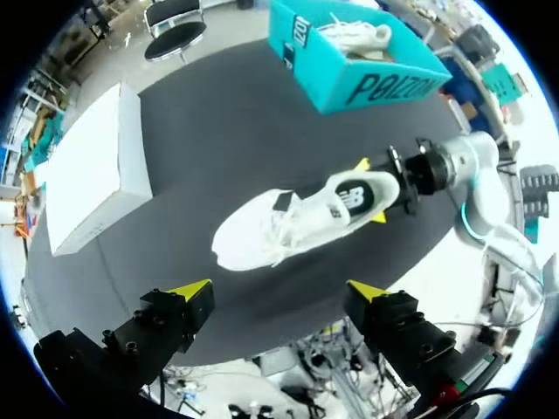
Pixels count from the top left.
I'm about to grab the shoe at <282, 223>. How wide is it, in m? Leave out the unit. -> 0.087
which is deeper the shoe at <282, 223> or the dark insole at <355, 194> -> dark insole
